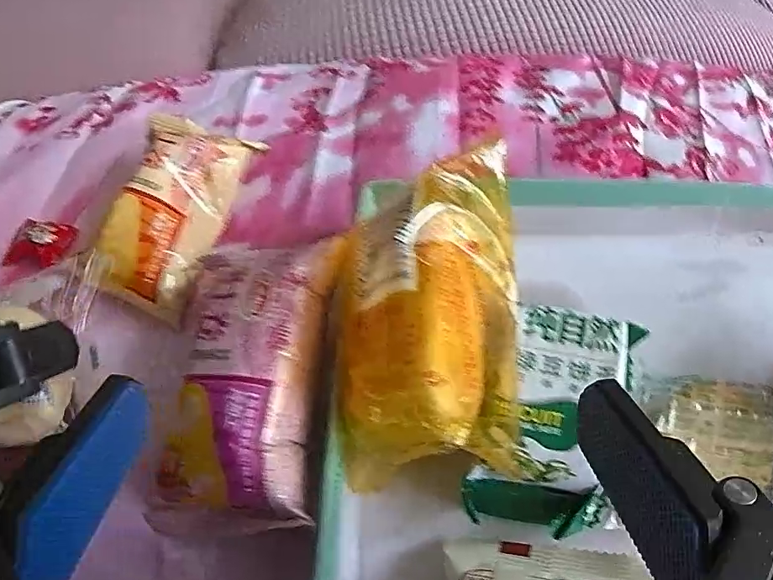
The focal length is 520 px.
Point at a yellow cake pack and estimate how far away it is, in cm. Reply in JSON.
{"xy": [433, 333], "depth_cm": 13.3}
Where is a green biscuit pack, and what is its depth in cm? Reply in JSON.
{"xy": [566, 366], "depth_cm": 14.7}
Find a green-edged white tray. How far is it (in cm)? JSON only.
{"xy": [685, 193], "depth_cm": 19.6}
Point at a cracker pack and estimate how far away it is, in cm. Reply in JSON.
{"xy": [719, 426], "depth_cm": 12.7}
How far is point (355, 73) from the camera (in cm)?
31.4
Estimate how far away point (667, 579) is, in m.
0.060
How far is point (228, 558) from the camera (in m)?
0.140
